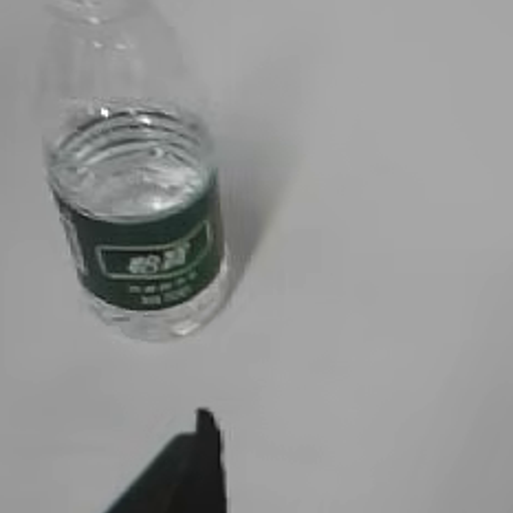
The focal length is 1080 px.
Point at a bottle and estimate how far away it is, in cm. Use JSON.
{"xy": [133, 170], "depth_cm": 37.4}
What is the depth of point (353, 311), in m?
0.458
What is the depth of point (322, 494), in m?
0.404
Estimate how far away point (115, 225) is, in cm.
37.9
